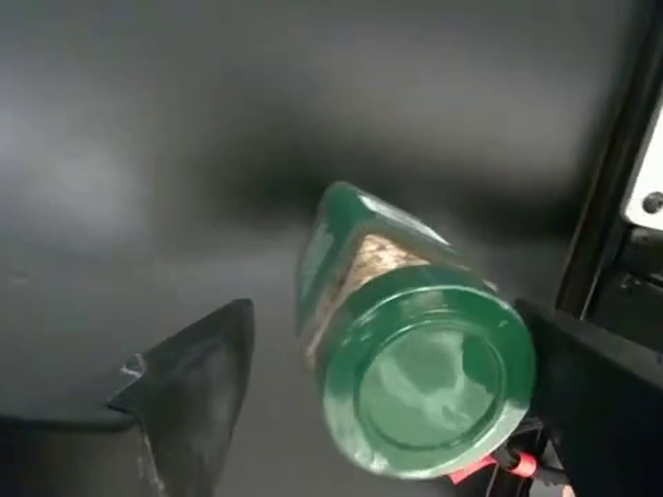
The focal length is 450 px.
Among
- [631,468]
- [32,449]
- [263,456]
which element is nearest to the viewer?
[32,449]

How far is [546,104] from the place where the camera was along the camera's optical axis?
0.179m

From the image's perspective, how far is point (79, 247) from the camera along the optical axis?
0.605ft

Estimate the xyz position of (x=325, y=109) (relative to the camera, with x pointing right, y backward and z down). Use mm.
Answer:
(-2, -175, -54)

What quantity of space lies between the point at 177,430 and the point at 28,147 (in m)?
0.152

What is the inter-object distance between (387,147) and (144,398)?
141 millimetres

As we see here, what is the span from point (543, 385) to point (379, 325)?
39 millimetres

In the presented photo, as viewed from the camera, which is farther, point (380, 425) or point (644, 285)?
point (644, 285)

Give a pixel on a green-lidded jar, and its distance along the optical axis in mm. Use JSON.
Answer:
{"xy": [416, 351], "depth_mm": 87}

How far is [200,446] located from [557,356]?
6.8 cm

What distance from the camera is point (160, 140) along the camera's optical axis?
0.573 feet

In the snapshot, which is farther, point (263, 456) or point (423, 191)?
point (263, 456)

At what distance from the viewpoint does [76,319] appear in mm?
193

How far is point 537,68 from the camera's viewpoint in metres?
0.175

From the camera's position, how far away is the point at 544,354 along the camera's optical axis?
90 millimetres

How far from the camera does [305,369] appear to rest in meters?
0.208

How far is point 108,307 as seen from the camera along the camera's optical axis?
19.3 centimetres

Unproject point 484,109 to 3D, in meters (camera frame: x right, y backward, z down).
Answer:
(0.062, -0.179, -0.056)
